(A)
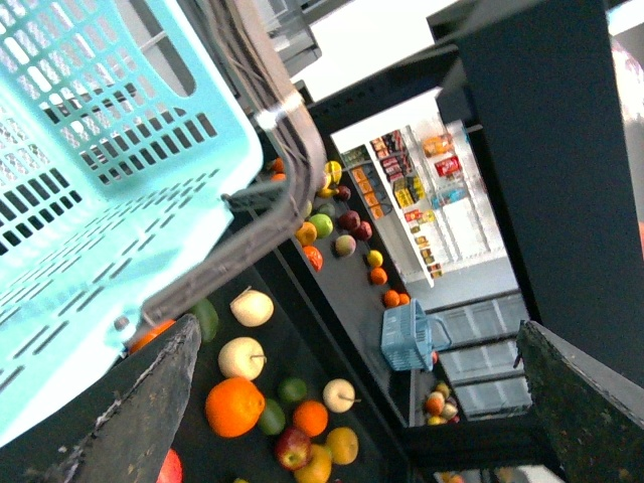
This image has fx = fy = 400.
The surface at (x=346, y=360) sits one hundred eleven centimetres from the camera.
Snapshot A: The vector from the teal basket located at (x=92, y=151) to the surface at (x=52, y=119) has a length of five centimetres.
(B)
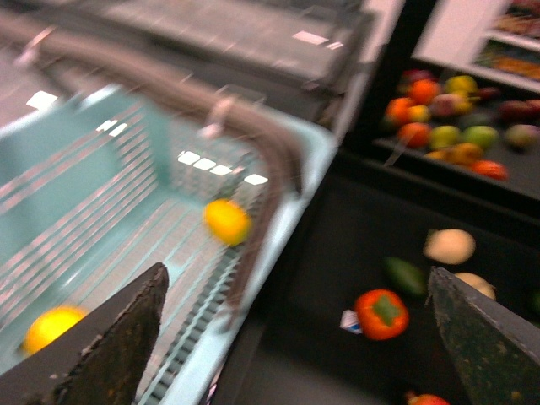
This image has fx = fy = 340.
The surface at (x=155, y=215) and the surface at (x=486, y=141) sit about ninety-seven centimetres from each other.
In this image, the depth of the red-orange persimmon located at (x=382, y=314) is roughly fifty-eight centimetres.
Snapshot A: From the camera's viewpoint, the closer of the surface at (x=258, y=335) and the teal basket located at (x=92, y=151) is the teal basket located at (x=92, y=151).
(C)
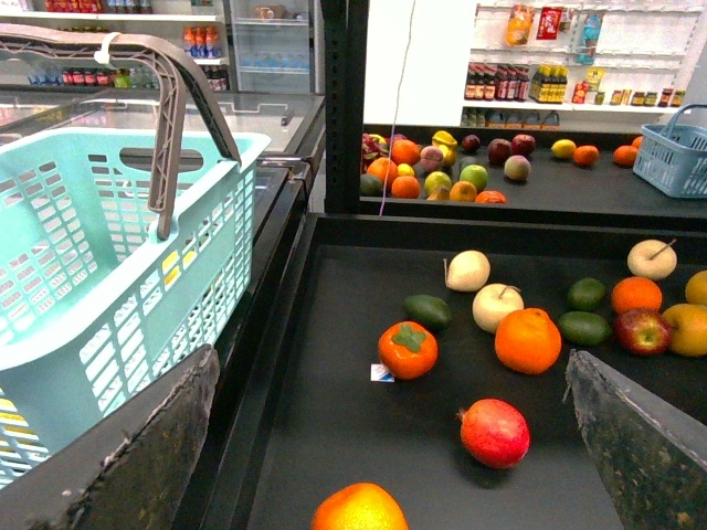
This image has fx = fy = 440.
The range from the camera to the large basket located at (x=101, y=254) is fifty-eight centimetres.
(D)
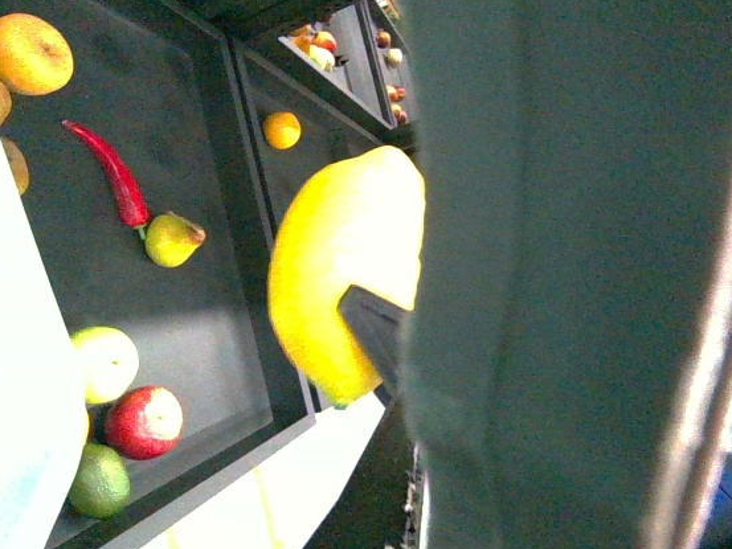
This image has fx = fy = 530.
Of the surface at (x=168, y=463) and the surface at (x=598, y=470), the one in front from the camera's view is the surface at (x=598, y=470).
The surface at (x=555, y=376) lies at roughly seven centimetres from the camera.
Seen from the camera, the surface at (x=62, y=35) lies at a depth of sixty-nine centimetres.
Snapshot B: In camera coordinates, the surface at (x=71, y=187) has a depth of forty centimetres.
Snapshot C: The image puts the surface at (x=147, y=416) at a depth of seven centimetres.
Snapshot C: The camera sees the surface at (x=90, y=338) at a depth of twenty-four centimetres.
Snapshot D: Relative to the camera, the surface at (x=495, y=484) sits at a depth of eight centimetres.
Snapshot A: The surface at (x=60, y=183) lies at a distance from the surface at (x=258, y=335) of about fifty-seven centimetres.
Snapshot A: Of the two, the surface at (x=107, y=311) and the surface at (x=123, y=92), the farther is the surface at (x=123, y=92).
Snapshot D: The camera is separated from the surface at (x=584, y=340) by six centimetres.
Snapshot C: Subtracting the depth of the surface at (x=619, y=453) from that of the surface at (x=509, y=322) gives fifty-nine centimetres.
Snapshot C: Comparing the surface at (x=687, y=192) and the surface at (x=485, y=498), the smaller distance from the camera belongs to the surface at (x=485, y=498).
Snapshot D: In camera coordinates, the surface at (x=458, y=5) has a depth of six centimetres.
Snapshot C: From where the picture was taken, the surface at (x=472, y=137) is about one hundred sixty-four centimetres away.
